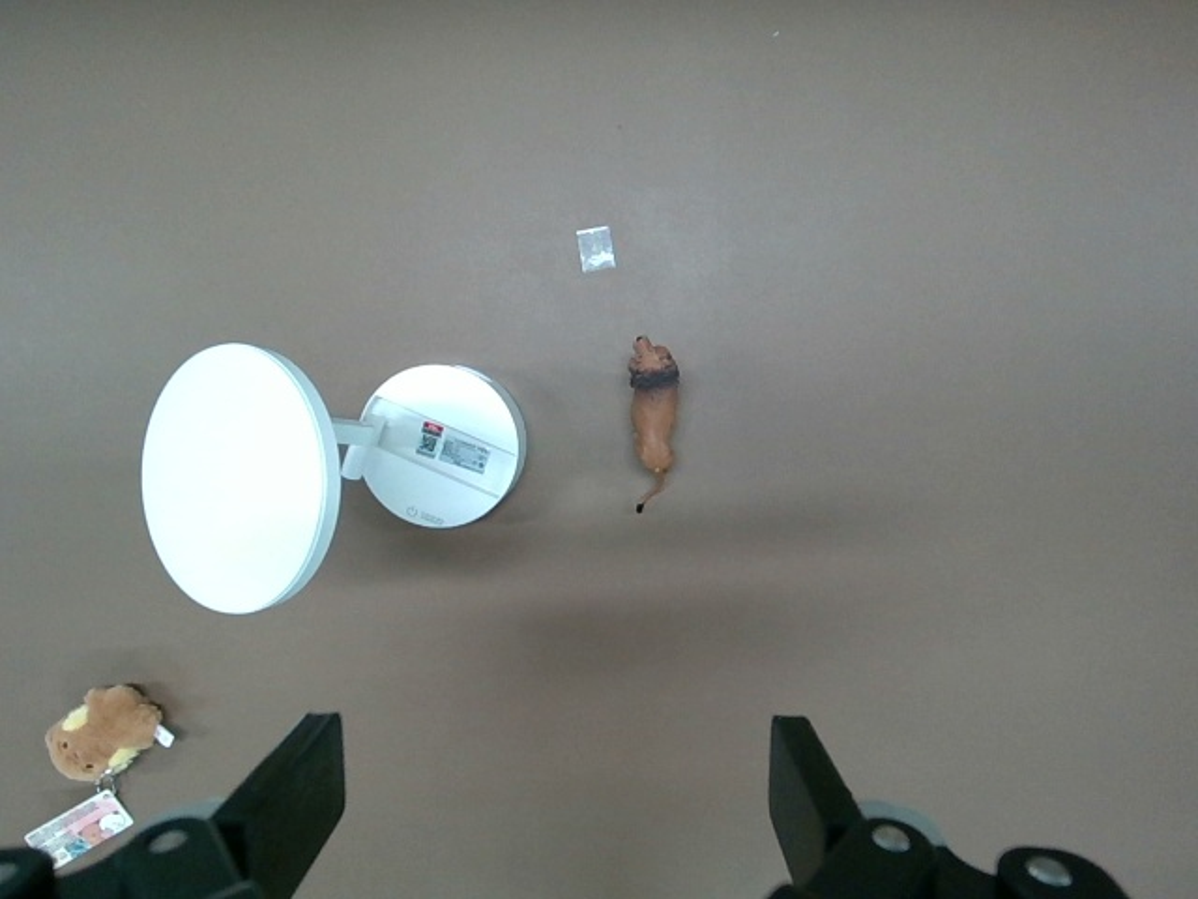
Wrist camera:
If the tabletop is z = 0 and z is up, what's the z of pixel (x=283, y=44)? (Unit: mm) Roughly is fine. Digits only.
0
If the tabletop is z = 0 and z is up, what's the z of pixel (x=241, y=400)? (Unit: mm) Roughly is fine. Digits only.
238
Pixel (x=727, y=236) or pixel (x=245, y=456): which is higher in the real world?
pixel (x=245, y=456)
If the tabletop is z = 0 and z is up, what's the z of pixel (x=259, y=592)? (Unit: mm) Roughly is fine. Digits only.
250
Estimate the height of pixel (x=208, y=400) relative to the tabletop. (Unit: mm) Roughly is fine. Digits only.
233
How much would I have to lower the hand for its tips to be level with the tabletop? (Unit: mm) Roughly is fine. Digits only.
385
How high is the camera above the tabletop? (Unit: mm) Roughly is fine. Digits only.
540
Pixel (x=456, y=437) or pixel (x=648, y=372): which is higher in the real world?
pixel (x=648, y=372)
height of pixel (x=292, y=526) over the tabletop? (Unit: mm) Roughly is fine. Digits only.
252
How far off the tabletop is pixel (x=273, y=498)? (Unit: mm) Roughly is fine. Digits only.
248
